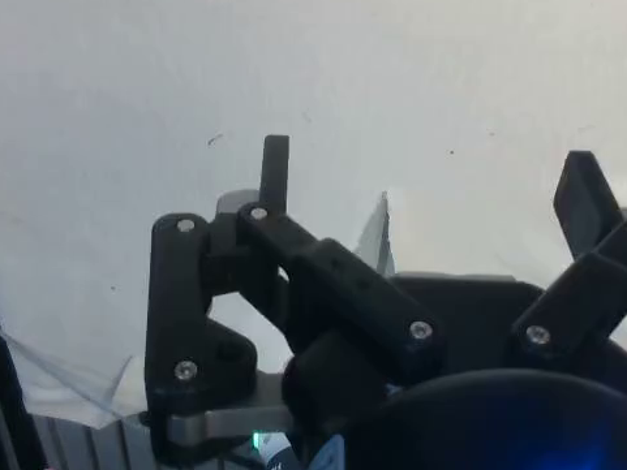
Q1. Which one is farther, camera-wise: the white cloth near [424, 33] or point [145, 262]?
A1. point [145, 262]

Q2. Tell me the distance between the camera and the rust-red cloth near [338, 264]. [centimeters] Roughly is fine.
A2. no rust-red cloth visible

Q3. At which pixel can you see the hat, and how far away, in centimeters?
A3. not in view

